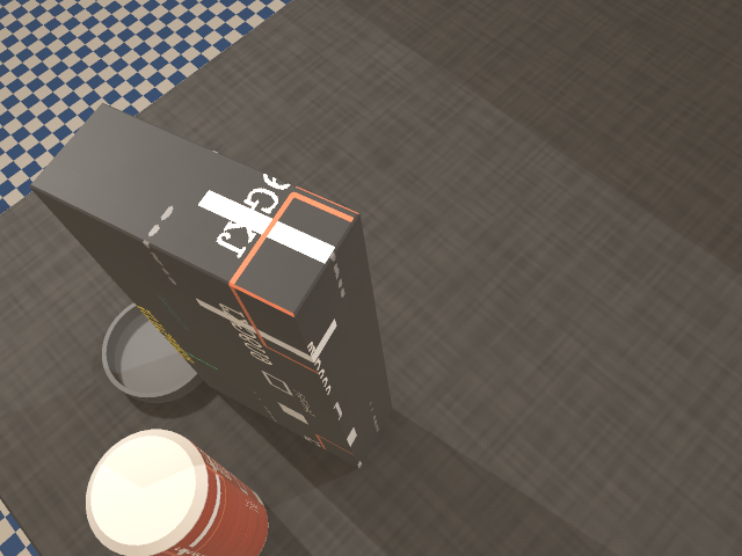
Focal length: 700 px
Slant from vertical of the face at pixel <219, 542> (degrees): 0
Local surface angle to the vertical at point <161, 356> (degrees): 90
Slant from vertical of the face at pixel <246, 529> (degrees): 0
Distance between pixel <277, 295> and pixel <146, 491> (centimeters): 12.9
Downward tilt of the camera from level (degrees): 63
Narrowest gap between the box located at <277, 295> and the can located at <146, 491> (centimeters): 4.2
